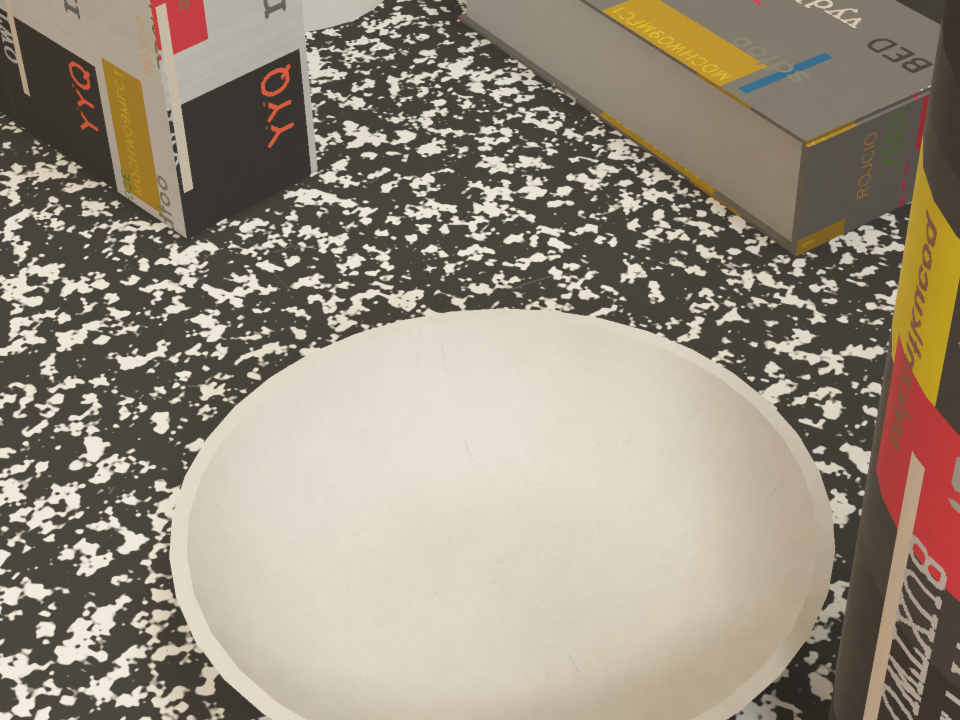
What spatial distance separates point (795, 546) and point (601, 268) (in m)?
0.11

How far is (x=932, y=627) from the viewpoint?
21.8 centimetres

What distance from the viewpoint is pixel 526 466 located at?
1.157 feet

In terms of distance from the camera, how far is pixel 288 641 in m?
0.32

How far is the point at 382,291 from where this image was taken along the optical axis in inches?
15.98

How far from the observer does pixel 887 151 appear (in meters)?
0.41

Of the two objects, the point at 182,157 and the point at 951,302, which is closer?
the point at 951,302

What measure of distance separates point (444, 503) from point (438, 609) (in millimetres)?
28

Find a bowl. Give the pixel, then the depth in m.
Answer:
[502,528], 0.341 m

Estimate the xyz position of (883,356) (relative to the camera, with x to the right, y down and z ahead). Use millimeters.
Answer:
(87, -1, 385)

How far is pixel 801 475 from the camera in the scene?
12.62 inches

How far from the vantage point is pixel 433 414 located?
0.36m

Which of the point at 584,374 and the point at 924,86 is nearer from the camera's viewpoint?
the point at 584,374

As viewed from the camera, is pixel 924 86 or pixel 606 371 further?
pixel 924 86

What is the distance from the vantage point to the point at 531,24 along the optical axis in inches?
18.65

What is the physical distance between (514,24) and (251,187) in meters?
0.10

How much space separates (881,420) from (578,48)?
251 millimetres

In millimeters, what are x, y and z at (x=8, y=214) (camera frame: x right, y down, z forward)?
(-114, -35, 432)
